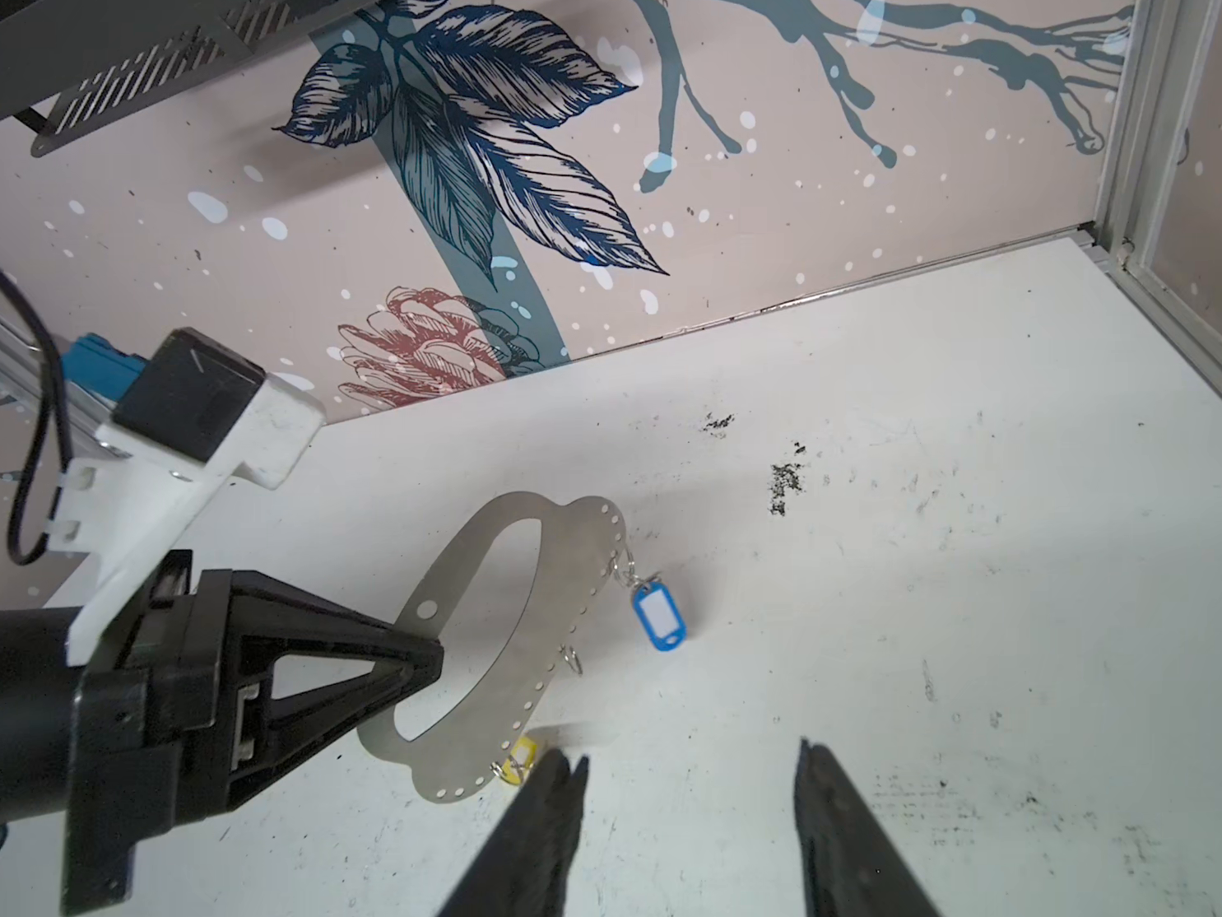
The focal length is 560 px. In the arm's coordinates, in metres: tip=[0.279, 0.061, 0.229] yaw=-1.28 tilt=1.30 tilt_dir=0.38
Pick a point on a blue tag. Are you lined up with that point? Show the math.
Blue tag: pixel (652, 598)
Spot straight below the gripper: below the picture
Error right in the picture ~ -0.077 m
Error up in the picture ~ 0.163 m
Picture right, in the arm's axes = (cos(yaw), sin(yaw)) = (cos(-1.28), sin(-1.28)) = (0.287, -0.958)
Picture up, in the arm's axes = (-sin(yaw), cos(yaw)) = (0.958, 0.287)
Move = error right * picture right + error up * picture up = -0.077 * (0.287, -0.958) + 0.163 * (0.958, 0.287) = (0.134, 0.121) m
New position = tip + move = (0.279, 0.061) + (0.134, 0.121) = (0.413, 0.182) m
Length of the move = sqrt(0.134**2 + 0.121**2) = 0.181 m
Lined up (within 0.02 m)? 0.181 >= 0.02, so no
